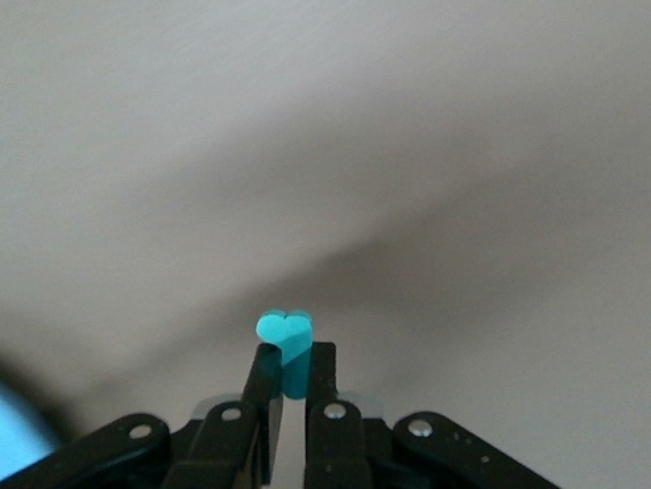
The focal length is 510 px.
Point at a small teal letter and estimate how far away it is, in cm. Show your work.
Position in the image: (286, 328)
Endpoints: (284, 311), (284, 394)
Size in the image = 394 − 311 = 83 px
Real size ≈ 2.5 cm
Depth = focal length × real size / size in the image = 510 × 2.5 / 83 = 15.4 cm
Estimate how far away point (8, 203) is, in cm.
22.9
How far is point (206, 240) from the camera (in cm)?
23.3
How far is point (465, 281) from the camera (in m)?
0.24
